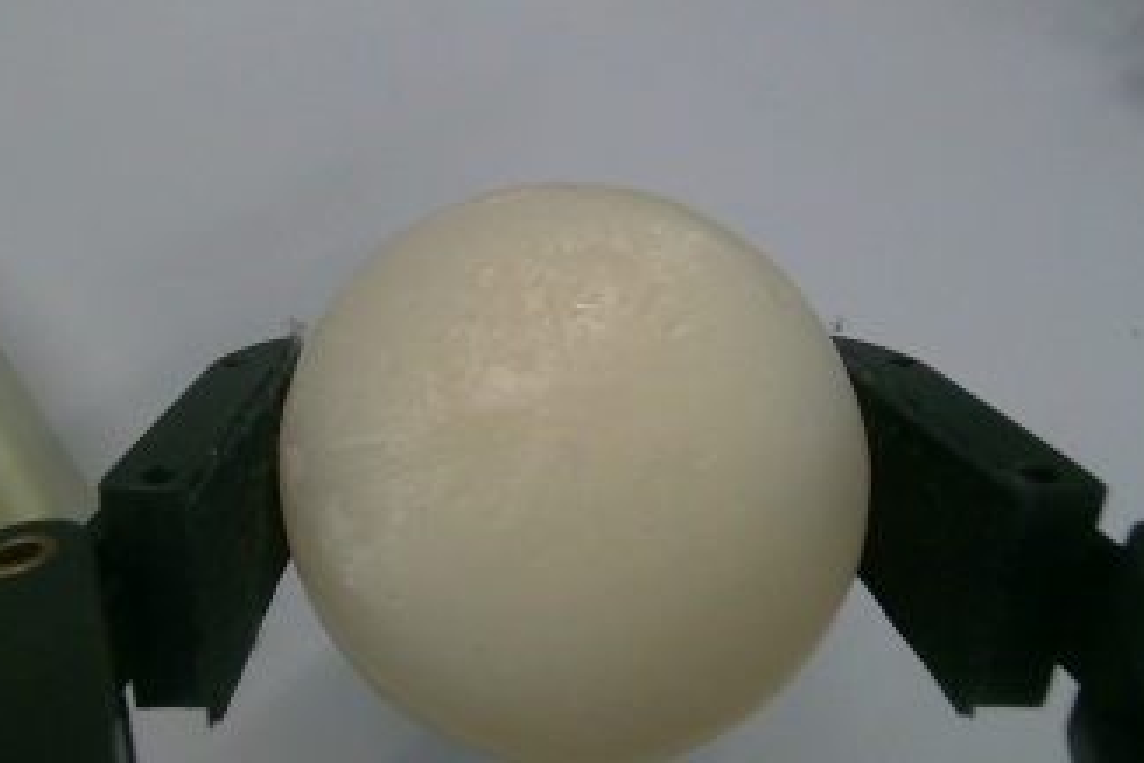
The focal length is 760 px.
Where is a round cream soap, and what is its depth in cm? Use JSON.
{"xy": [575, 474], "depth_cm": 7.1}
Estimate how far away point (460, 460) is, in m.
0.072
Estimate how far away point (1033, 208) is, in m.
0.225
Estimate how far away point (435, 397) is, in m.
0.075
